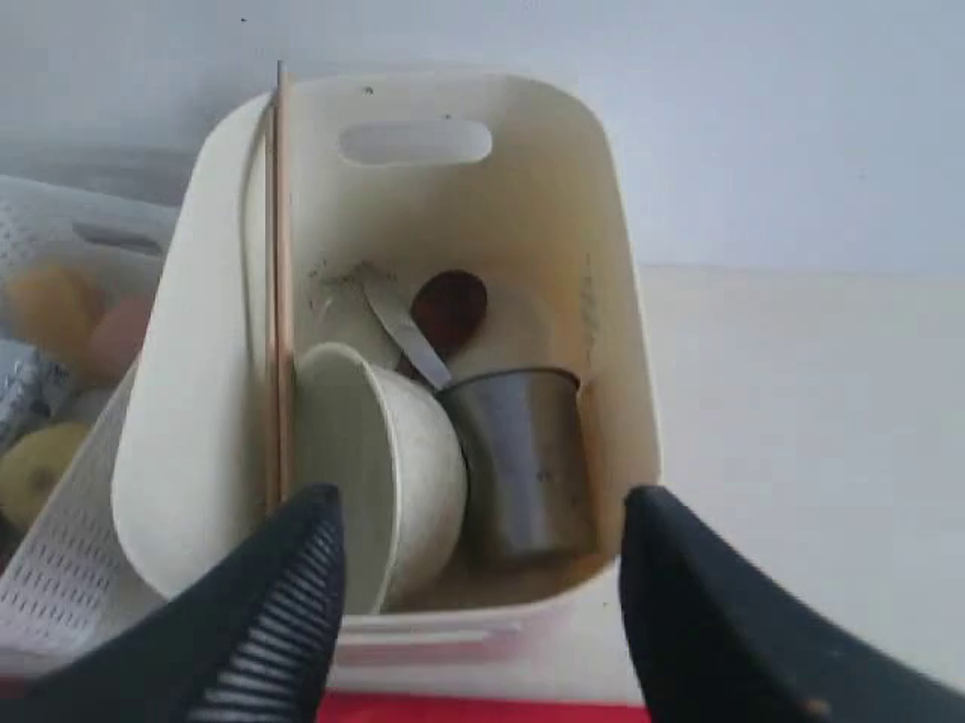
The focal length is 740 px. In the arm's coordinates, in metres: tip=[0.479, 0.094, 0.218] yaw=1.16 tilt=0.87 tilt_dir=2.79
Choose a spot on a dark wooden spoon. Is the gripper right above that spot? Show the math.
Dark wooden spoon: at (450, 309)
Spot straight below the gripper: (500, 635)
Offset right in the picture ≈ -0.029 m
Offset up in the picture ≈ 0.184 m
Picture right, in the arm's axes = (cos(yaw), sin(yaw)) = (cos(1.16), sin(1.16)) = (0.399, 0.917)
Picture up, in the arm's axes = (-sin(yaw), cos(yaw)) = (-0.917, 0.399)
Move = offset right × picture right + offset up × picture up = -0.029 × (0.399, 0.917) + 0.184 × (-0.917, 0.399) = (-0.180, 0.047) m
Target = tip + move = (0.479, 0.094) + (-0.180, 0.047) = (0.299, 0.141) m
Length of the move = √((-0.180)² + 0.047²) = 0.186 m
Lined up (within 0.02 m)? 0.186 ≥ 0.02, so no
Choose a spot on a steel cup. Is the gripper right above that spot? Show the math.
Steel cup: at (525, 458)
Spot straight below the gripper: (500, 635)
Offset right in the picture ≈ 0.010 m
Offset up in the picture ≈ 0.081 m
Picture right, in the arm's axes = (cos(yaw), sin(yaw)) = (cos(1.16), sin(1.16)) = (0.399, 0.917)
Picture up, in the arm's axes = (-sin(yaw), cos(yaw)) = (-0.917, 0.399)
Move = offset right × picture right + offset up × picture up = 0.010 × (0.399, 0.917) + 0.081 × (-0.917, 0.399) = (-0.070, 0.041) m
Target = tip + move = (0.479, 0.094) + (-0.070, 0.041) = (0.409, 0.135) m
Length of the move = √((-0.070)² + 0.041²) = 0.081 m
Lined up (within 0.02 m)? 0.081 ≥ 0.02, so no
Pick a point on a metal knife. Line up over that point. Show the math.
Metal knife: at (403, 339)
Spot straight below the gripper: (500, 635)
Offset right in the picture ≈ -0.056 m
Offset up in the picture ≈ 0.174 m
Picture right, in the arm's axes = (cos(yaw), sin(yaw)) = (cos(1.16), sin(1.16)) = (0.399, 0.917)
Picture up, in the arm's axes = (-sin(yaw), cos(yaw)) = (-0.917, 0.399)
Move = offset right × picture right + offset up × picture up = -0.056 × (0.399, 0.917) + 0.174 × (-0.917, 0.399) = (-0.182, 0.018) m
Target = tip + move = (0.479, 0.094) + (-0.182, 0.018) = (0.297, 0.112) m
Length of the move = √((-0.182)² + 0.018²) = 0.183 m
Lined up to begin with (within 0.02 m)? 0.183 ≥ 0.02, so no
